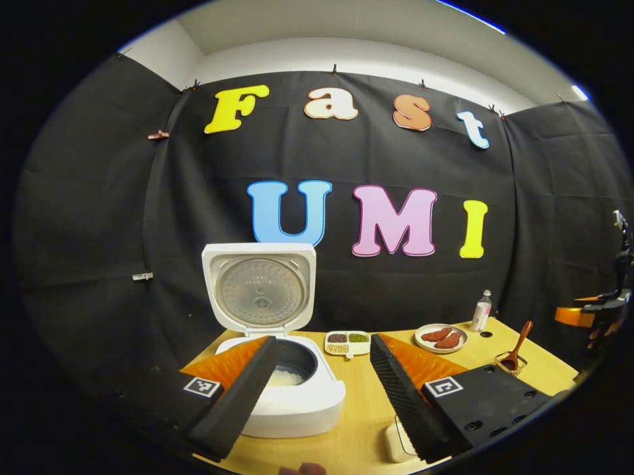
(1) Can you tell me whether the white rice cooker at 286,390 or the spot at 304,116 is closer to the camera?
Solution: The nearer one is the white rice cooker at 286,390.
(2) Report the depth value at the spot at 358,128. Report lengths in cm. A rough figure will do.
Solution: About 77 centimetres from the camera.
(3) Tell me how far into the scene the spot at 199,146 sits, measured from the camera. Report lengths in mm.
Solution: Approximately 762 millimetres.
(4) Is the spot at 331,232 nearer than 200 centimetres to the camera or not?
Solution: yes
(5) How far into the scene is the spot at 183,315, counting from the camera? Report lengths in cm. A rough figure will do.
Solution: Close to 76 centimetres.
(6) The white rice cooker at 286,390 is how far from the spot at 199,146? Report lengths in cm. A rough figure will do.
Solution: Somewhere around 102 centimetres.
